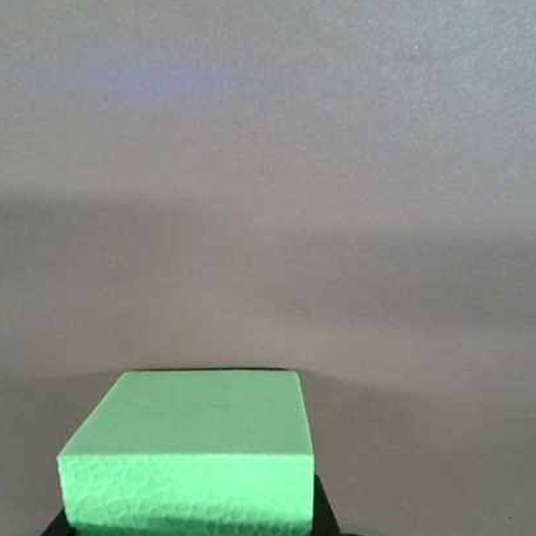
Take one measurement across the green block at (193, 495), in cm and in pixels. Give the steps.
Real size: about 6.1 cm
Opposite edges: (63, 495), (312, 495)
Size in the image = 312 - 63 = 249 px
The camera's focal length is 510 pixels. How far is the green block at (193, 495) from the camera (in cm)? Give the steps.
Distance = focal length * real size / size in the image = 510 * 6.1 / 249 = 12.5 cm
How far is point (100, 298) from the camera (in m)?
0.174
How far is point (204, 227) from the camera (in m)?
0.166
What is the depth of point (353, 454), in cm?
19.6
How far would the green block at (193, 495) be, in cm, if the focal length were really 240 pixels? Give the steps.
Distance = focal length * real size / size in the image = 240 * 6.1 / 249 = 5.9 cm
